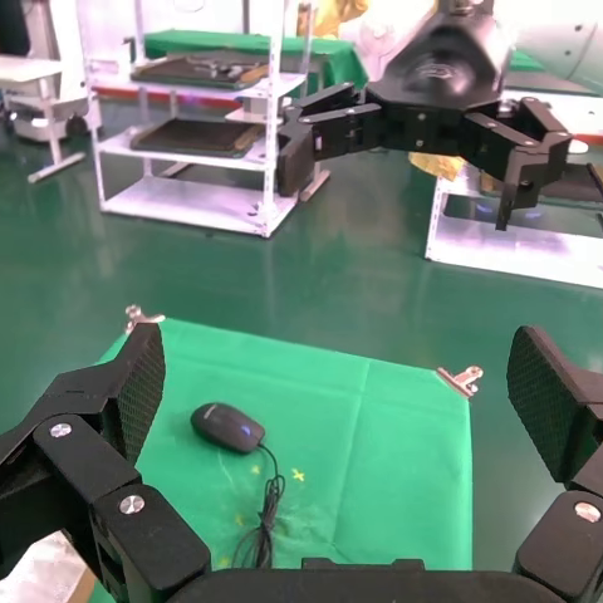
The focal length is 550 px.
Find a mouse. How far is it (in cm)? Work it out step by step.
Location: (221, 423)
Edges: (195, 411), (259, 443)
Apparent span = sqrt((259 - 195)^2 + (443 - 411)^2) = 72 px
Physical span ≈ 9.3 cm
Depth = focal length * physical span / apparent span = 550 * 9.3 / 72 = 71.0 cm
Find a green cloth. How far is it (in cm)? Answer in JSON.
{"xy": [362, 417], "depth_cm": 76.1}
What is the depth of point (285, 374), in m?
0.828
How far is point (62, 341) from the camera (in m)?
1.740
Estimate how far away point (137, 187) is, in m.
2.708
